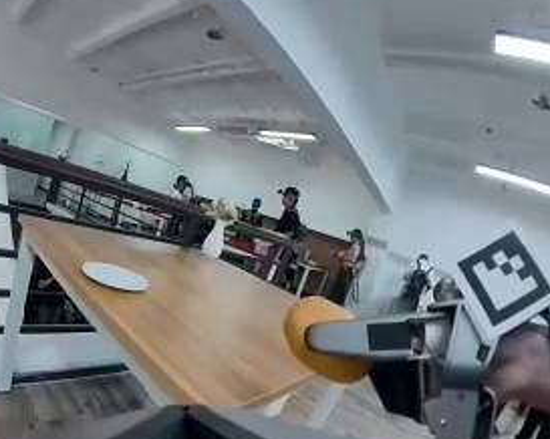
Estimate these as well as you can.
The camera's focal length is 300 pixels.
[INFO] farther object (the surface at (53, 397) | the surface at (430, 93)): the surface at (430, 93)
[INFO] the surface at (277, 93) distance from viewpoint: 4.9 m
[INFO] closest to lens, the surface at (224, 347) or the surface at (283, 119): the surface at (224, 347)
